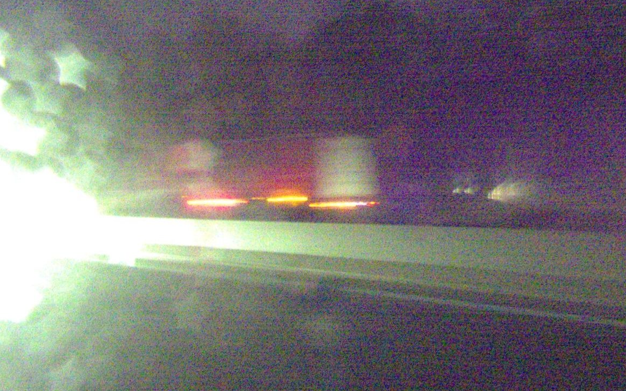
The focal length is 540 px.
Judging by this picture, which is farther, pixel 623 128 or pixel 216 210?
pixel 623 128

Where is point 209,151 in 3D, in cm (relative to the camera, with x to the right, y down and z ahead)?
(-558, -228, 2842)

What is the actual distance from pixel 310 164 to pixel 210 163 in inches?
254

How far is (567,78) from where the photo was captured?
153 ft

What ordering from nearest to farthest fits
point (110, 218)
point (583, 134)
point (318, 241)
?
point (318, 241) → point (110, 218) → point (583, 134)

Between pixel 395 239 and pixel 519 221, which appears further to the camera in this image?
pixel 395 239

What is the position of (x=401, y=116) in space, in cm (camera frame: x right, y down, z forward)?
(853, -768, 5517)

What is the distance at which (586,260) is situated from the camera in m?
7.76

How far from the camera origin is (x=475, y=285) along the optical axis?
27.2 feet

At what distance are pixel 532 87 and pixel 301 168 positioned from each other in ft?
101

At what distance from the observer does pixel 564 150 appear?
3490 cm

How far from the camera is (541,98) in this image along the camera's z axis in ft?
157

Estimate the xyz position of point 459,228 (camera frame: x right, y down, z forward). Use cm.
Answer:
(222, 50, 876)

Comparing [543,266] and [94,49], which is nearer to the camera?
[94,49]

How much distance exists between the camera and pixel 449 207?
9980 millimetres

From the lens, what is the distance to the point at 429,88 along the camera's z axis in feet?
175

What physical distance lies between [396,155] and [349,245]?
1591cm

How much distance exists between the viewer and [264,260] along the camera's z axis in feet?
34.9

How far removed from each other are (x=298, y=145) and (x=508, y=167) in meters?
16.9

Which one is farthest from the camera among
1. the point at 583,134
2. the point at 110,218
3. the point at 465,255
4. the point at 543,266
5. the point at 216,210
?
the point at 583,134

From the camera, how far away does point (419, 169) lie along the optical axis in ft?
125

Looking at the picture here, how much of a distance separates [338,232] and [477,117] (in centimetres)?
4039

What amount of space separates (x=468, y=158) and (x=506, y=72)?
15.5 m
